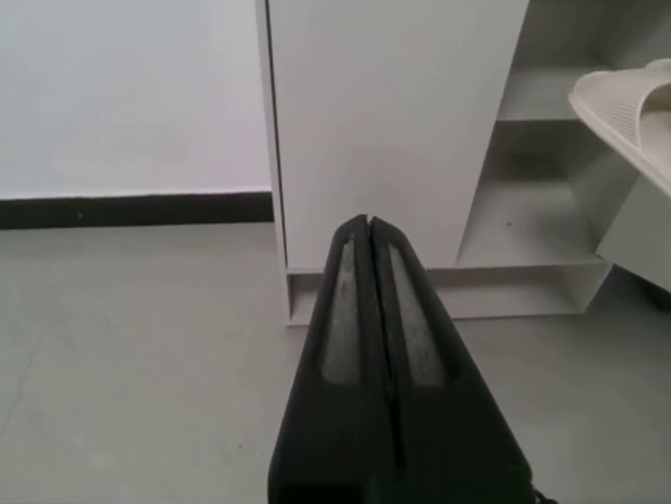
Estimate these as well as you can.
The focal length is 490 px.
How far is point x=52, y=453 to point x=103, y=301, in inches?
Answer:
11.1 inches
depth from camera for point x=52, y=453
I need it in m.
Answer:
0.723 meters
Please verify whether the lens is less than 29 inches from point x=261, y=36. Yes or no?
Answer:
yes
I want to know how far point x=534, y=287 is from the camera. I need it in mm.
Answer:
958 millimeters
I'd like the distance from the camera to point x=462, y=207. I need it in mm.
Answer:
699 millimeters
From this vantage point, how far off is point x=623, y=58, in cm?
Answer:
74.0 centimeters
